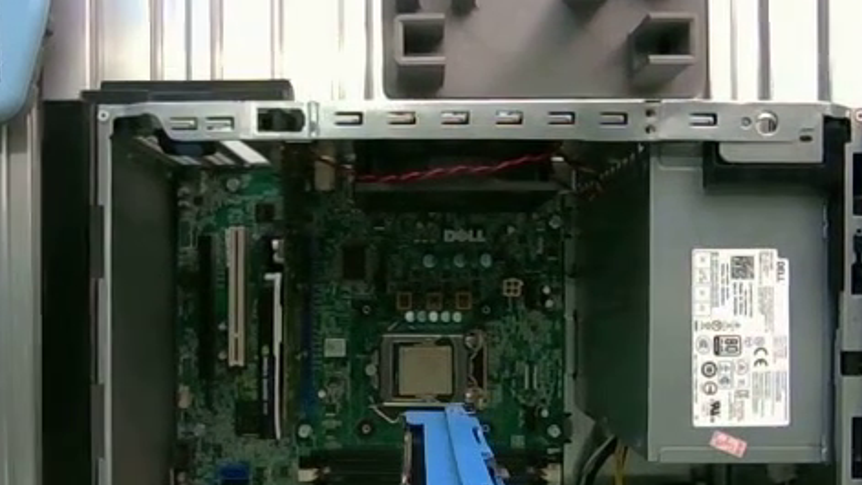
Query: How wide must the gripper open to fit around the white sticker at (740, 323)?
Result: 4.1cm.
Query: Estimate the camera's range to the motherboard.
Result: 45.4cm.
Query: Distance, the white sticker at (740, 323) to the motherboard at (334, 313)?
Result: 23.8cm.
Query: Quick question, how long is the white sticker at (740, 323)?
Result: 7.6cm.
